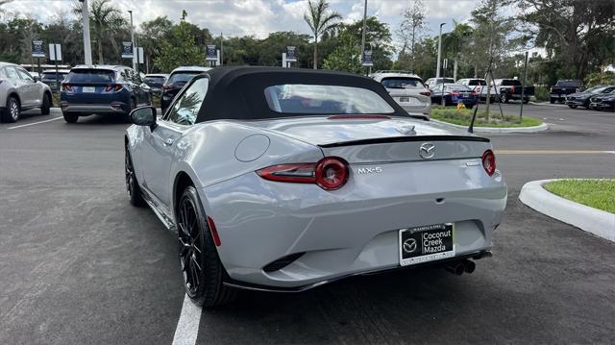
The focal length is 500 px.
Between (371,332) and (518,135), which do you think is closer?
(371,332)

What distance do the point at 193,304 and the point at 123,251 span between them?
50.8 inches

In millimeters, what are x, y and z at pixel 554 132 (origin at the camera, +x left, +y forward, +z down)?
(-8067, 16188, -1316)

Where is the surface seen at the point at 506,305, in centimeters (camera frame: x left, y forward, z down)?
(-134, 333, 89)

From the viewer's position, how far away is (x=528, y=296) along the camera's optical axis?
3.47 metres

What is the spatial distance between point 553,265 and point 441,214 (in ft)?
5.95

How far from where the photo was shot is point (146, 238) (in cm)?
452

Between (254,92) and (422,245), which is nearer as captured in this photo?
(422,245)

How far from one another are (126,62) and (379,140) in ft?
246

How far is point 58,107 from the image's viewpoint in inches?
719

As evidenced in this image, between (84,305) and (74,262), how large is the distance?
2.71ft

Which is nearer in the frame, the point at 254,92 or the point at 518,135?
the point at 254,92

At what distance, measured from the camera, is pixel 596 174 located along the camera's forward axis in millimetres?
8406

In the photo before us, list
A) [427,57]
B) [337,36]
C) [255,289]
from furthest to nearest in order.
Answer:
[427,57] → [337,36] → [255,289]

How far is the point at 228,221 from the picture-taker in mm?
2748

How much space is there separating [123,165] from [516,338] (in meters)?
6.73

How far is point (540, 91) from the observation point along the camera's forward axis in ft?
128

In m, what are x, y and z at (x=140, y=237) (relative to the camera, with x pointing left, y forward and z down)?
(1.53, 4.55, 0.60)

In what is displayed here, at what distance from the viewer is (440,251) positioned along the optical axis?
9.56 feet

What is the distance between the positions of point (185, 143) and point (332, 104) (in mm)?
1209

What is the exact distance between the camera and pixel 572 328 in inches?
119

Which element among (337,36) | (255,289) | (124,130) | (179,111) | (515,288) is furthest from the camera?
(337,36)

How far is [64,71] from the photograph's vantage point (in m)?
35.8
